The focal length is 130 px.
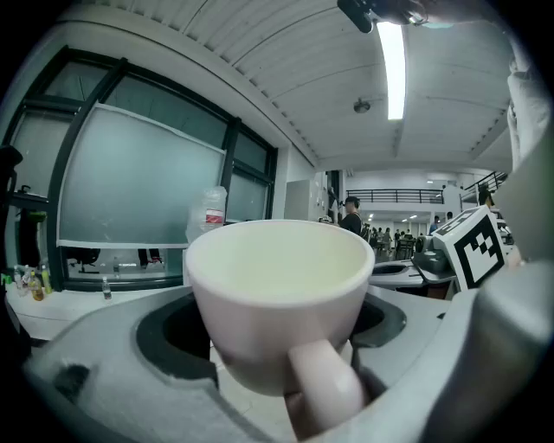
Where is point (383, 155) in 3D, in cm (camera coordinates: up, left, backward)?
(133.5, -211.8, -203.8)

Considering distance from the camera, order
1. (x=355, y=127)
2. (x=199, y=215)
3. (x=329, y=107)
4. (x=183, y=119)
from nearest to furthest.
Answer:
1. (x=199, y=215)
2. (x=183, y=119)
3. (x=329, y=107)
4. (x=355, y=127)

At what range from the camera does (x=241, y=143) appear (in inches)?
70.44

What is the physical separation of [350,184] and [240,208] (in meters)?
7.23

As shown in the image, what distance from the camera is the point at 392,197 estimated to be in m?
5.45

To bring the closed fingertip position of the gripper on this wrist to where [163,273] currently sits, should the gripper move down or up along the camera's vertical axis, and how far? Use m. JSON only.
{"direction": "down", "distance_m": 0.495}

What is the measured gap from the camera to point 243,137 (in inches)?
71.03

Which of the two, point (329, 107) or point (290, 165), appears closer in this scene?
point (329, 107)

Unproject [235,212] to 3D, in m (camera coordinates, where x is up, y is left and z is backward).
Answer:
(0.123, 0.571, -1.704)

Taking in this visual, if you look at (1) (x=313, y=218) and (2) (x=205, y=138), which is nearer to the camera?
(2) (x=205, y=138)

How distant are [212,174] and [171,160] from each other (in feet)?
1.59

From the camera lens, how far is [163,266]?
1.06 meters

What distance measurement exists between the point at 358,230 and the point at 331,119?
5.849 ft

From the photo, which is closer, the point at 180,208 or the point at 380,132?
the point at 180,208

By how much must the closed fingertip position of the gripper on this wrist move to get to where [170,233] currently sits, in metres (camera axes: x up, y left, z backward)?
(-0.063, 1.071, -0.982)

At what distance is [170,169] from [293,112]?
1862 mm

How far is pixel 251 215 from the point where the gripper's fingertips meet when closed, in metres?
1.88

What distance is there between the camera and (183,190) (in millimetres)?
1176

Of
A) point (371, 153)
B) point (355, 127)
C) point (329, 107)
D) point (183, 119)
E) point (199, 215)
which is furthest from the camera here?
point (371, 153)

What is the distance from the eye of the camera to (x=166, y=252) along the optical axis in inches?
42.81

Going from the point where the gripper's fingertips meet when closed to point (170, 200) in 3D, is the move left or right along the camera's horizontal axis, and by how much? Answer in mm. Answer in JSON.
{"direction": "left", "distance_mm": 1061}

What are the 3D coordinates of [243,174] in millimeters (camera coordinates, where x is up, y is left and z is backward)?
(671, 479, -1759)

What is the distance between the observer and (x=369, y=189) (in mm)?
6203

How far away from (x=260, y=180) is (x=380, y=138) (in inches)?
89.88

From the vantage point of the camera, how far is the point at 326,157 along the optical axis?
277.0cm

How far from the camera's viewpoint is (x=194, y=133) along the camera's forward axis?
1.22 m

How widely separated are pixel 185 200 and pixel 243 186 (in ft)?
2.66
